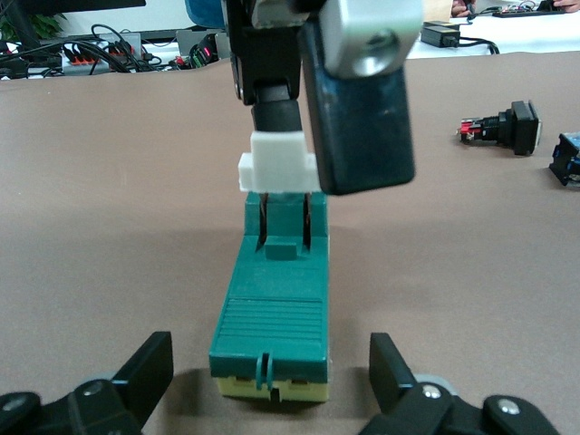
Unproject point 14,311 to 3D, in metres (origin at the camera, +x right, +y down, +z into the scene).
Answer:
(-0.148, 0.048, 0.185)

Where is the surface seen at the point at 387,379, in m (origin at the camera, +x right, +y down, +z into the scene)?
(0.033, 0.056, 0.123)

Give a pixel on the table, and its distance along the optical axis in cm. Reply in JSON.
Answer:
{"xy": [109, 227], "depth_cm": 24.6}

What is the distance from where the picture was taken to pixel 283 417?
13.3 centimetres

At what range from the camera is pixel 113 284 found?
0.199m

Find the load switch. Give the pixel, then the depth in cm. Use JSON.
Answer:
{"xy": [272, 308], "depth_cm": 13.9}

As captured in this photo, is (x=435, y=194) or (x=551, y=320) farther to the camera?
(x=435, y=194)

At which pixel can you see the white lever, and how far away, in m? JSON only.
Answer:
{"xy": [276, 165], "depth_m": 0.166}

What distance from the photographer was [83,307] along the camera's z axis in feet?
0.608

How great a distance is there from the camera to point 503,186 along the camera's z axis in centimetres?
26.3

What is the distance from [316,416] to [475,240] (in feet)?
0.473

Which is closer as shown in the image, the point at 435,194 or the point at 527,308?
the point at 527,308

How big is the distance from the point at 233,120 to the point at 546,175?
315 mm

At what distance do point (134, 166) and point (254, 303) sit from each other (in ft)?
0.792

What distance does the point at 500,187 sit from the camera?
26.2 cm

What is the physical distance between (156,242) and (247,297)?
11.2 cm

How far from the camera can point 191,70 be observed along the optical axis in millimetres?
665

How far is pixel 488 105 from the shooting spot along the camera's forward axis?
412 mm

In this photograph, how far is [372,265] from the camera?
7.86 inches

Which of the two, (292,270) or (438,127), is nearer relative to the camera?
(292,270)
